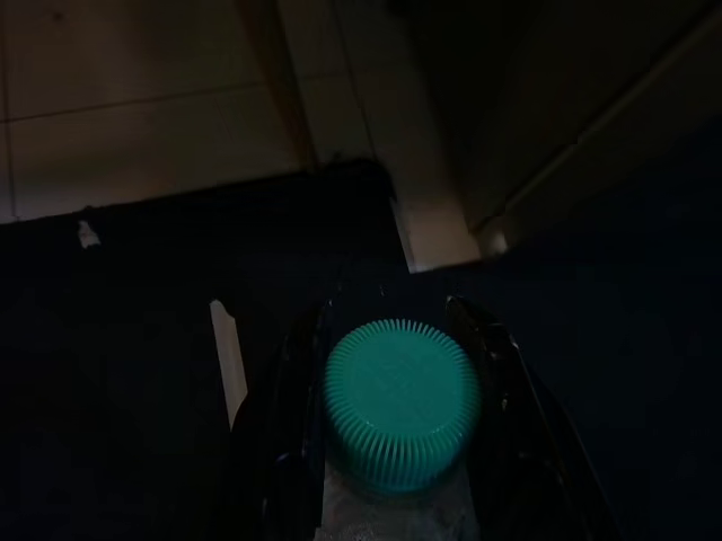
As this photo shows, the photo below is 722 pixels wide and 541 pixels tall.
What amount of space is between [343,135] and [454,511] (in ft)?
2.38

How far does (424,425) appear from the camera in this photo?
75mm

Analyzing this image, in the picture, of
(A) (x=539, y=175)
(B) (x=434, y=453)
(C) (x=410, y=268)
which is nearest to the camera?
(B) (x=434, y=453)

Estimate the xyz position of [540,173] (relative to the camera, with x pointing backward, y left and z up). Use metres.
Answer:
(-0.504, -0.193, 0.107)

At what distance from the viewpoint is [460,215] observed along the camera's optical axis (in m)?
0.74

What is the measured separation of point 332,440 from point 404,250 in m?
0.64

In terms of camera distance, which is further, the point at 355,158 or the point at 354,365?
the point at 355,158

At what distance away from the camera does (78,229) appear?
65.7 cm

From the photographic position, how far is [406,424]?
0.07 m

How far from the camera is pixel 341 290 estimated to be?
0.68 meters

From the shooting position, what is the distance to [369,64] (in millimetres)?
816

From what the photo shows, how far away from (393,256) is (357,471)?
0.63 metres

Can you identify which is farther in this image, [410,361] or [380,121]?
[380,121]

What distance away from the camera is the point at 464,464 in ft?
0.29

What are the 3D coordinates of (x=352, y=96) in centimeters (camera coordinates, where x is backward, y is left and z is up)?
(-78.9, 2.4, 30.0)

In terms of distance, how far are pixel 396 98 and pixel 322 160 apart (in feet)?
0.61

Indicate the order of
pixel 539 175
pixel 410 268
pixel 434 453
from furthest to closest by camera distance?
pixel 410 268, pixel 539 175, pixel 434 453

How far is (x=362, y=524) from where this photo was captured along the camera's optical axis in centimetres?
10.2

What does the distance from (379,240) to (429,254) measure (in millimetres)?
80

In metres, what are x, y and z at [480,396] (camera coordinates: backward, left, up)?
(-0.081, -0.020, -0.023)

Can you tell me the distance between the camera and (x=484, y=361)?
0.08 meters

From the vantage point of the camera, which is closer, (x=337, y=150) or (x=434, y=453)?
(x=434, y=453)

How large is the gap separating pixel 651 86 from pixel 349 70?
0.57 metres
